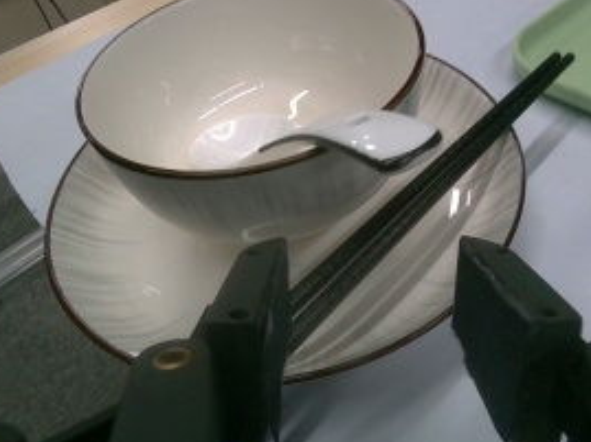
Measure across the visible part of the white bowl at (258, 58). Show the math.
Physical size ≈ 10.6 cm
Edge pixels: (77, 112), (411, 112)
Size in pixels = 411 − 77 = 334 px
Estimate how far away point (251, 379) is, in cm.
7.4
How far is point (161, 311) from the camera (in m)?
0.176
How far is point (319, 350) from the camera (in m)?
0.155
